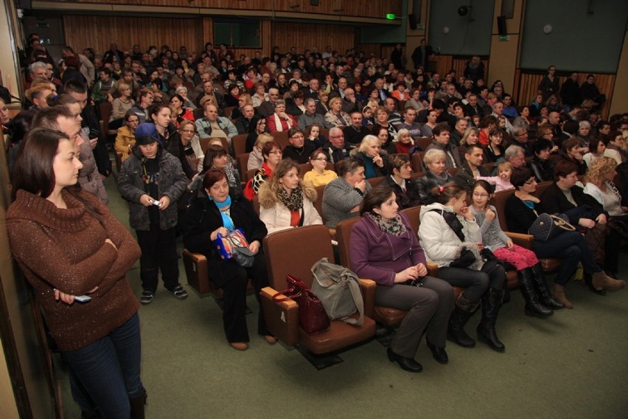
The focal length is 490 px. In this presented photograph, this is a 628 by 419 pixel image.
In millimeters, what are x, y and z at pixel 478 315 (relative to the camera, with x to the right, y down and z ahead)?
(1330, 854, 3922)

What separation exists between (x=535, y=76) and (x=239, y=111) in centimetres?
910

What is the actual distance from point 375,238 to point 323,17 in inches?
511

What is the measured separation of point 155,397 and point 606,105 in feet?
39.2

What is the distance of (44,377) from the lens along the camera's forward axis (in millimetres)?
2184

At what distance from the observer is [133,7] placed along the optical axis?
11.9 m

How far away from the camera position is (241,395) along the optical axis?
9.37 feet

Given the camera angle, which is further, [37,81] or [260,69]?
[260,69]

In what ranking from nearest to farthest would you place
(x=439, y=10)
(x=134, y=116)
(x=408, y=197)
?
(x=408, y=197)
(x=134, y=116)
(x=439, y=10)

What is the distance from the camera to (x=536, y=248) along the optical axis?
407 cm

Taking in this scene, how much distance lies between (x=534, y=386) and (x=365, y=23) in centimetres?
1493

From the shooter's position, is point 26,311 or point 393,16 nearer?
point 26,311

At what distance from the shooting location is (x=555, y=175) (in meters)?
4.61

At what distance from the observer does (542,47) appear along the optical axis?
40.9 ft

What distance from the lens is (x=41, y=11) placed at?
1207 centimetres

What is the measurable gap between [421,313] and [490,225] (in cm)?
122

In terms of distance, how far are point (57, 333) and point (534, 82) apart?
1329cm

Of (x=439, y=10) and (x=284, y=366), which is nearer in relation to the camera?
(x=284, y=366)

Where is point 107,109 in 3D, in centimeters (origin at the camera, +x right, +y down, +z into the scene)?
(-330, -160, 776)

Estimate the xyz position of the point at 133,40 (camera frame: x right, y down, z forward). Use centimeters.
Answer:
(-511, -478, 1378)

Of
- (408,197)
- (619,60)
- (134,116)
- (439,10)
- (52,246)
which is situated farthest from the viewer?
(439,10)

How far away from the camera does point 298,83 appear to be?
9.71m

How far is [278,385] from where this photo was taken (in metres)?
2.96
